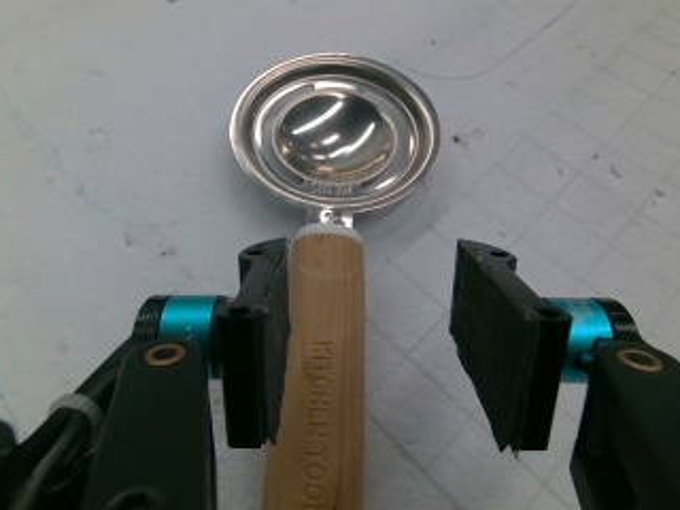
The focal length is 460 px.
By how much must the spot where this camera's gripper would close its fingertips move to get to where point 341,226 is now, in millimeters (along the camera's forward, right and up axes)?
(24, -7, 15)

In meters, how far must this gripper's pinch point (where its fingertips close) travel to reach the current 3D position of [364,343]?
0.020

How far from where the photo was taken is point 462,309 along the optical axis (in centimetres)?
9.7

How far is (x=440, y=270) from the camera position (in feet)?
0.492

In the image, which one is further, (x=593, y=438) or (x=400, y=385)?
(x=400, y=385)

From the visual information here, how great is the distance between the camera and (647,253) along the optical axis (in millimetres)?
156

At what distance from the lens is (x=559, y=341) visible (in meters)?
0.070

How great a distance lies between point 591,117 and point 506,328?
0.147 meters

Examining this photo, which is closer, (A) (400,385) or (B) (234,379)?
(B) (234,379)

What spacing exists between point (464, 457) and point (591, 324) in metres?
0.064

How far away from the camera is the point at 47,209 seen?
0.157 metres

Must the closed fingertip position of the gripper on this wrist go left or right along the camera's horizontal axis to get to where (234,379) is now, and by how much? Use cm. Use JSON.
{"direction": "left", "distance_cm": 2.4}

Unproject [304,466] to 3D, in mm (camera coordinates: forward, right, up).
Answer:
(103, -8, -48)

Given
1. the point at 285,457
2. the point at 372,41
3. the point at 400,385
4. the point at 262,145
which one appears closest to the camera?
the point at 285,457

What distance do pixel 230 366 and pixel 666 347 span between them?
134mm

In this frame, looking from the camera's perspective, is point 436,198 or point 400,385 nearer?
point 400,385

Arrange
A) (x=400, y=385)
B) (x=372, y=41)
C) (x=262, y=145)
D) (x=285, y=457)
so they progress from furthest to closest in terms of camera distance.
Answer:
1. (x=372, y=41)
2. (x=262, y=145)
3. (x=400, y=385)
4. (x=285, y=457)

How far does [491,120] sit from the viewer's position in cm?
18.4

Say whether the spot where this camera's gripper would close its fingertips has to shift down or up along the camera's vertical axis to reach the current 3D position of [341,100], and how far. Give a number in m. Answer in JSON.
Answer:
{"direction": "up", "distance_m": 0.063}

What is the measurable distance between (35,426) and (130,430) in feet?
0.315

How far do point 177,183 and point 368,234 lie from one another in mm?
71

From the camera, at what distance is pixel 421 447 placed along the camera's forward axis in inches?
4.86

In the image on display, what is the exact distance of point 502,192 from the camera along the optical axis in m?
0.167

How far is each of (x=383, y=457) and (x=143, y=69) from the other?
179 mm

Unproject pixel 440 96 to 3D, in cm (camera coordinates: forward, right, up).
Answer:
(19.0, 4.1, 6.5)

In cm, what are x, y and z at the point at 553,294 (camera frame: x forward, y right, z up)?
(14.7, 6.7, -1.2)

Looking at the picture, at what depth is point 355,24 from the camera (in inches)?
8.34
